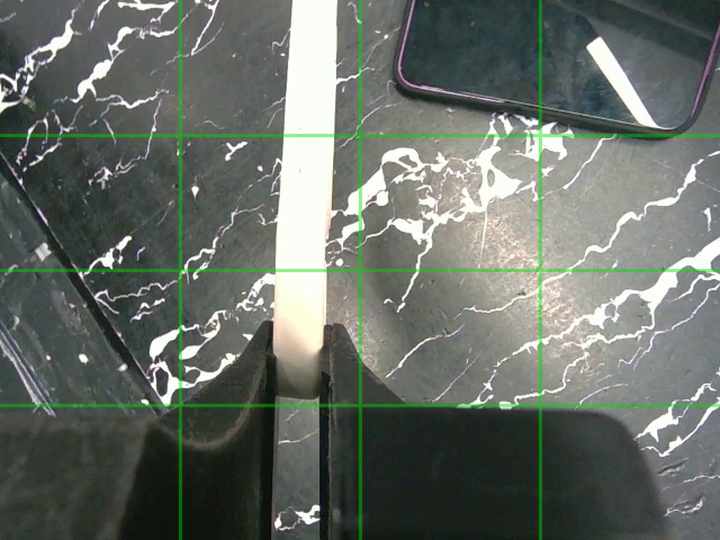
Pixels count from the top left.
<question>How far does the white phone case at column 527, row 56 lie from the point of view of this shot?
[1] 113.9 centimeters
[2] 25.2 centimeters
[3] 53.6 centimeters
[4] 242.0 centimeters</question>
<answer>[2] 25.2 centimeters</answer>
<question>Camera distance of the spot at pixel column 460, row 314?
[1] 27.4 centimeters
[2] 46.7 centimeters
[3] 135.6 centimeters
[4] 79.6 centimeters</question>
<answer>[1] 27.4 centimeters</answer>
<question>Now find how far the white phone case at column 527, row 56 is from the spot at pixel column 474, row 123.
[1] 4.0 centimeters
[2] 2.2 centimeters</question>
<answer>[1] 4.0 centimeters</answer>
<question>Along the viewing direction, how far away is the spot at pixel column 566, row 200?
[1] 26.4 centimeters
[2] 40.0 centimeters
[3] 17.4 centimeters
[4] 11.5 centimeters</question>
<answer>[1] 26.4 centimeters</answer>
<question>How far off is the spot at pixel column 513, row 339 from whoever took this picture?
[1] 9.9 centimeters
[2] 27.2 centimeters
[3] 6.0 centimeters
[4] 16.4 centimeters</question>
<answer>[2] 27.2 centimeters</answer>
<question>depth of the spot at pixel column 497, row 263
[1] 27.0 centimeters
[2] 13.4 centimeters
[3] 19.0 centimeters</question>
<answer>[1] 27.0 centimeters</answer>
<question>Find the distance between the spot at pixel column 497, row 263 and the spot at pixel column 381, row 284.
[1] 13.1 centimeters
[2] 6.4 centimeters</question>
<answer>[2] 6.4 centimeters</answer>
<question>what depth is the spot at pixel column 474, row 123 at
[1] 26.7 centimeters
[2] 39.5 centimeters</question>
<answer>[1] 26.7 centimeters</answer>
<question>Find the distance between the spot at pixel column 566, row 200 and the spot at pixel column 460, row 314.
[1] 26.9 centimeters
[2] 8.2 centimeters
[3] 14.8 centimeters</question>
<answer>[2] 8.2 centimeters</answer>
